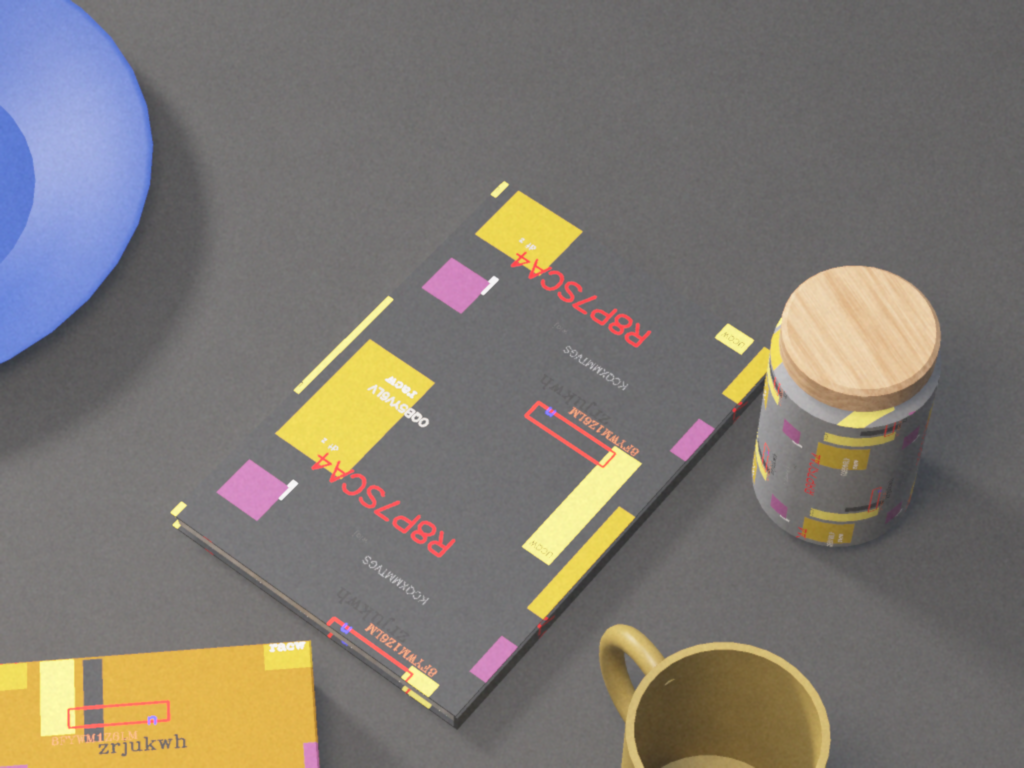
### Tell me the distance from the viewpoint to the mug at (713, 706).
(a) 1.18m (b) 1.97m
(a)

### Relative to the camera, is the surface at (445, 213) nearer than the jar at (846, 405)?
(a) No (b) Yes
(a)

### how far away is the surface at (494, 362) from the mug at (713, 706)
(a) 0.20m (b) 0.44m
(a)

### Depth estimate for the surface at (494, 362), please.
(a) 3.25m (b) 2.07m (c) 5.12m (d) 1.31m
(d)

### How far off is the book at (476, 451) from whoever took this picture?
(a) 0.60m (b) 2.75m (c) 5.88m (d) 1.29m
(d)

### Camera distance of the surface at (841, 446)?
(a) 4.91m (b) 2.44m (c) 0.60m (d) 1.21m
(d)

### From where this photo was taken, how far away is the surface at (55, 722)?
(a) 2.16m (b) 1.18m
(b)

